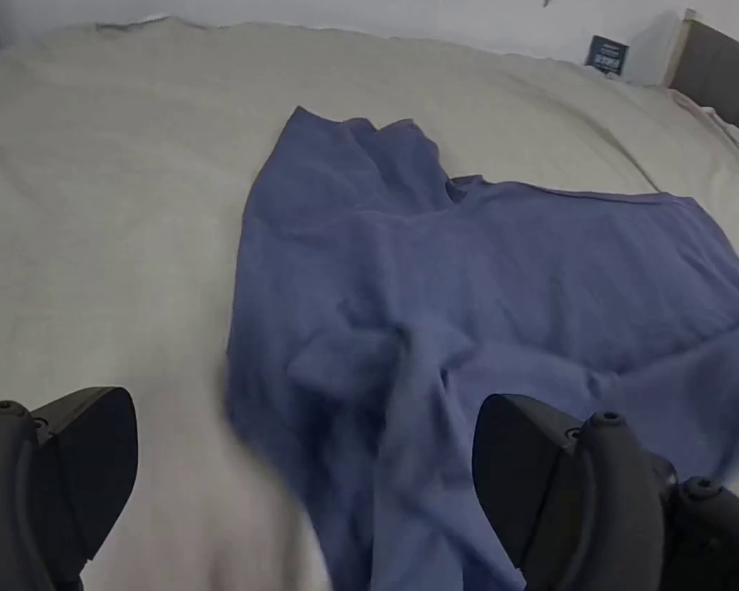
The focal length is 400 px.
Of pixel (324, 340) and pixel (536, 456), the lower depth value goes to pixel (536, 456).
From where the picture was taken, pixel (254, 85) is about 474 millimetres away.
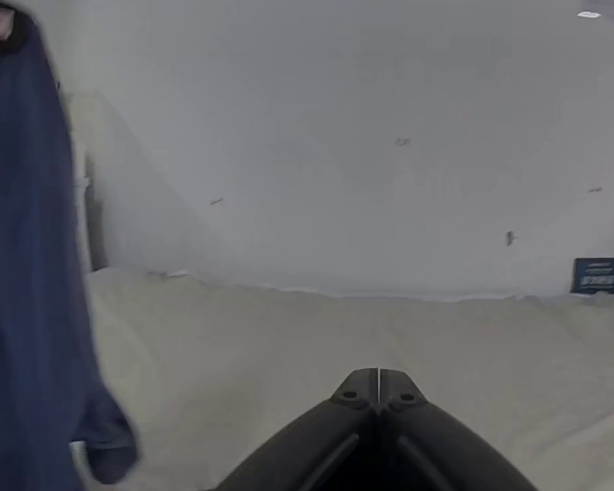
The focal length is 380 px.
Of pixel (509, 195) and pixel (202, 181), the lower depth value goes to pixel (509, 195).
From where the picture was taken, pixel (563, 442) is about 404 millimetres away.
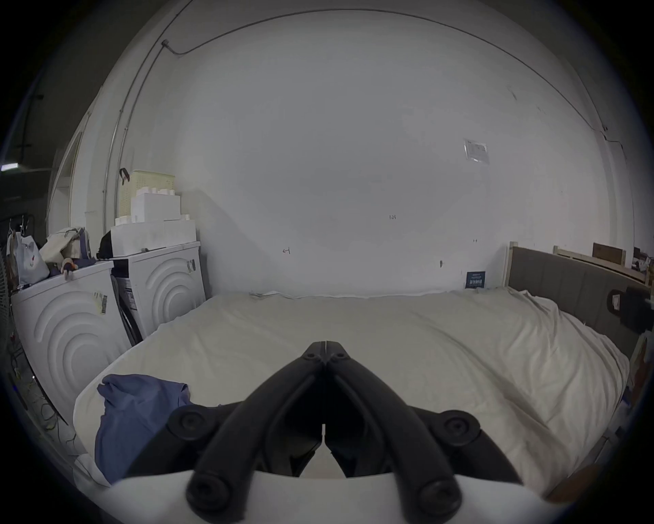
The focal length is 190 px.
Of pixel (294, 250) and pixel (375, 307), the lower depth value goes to pixel (375, 307).
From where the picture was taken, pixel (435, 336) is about 603 millimetres away.
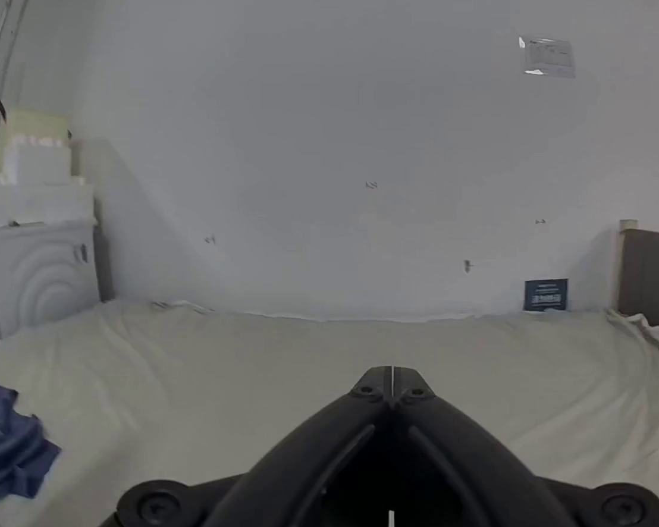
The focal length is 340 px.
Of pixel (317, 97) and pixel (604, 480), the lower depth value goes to pixel (604, 480).
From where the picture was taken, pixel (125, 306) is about 1200 millimetres away.
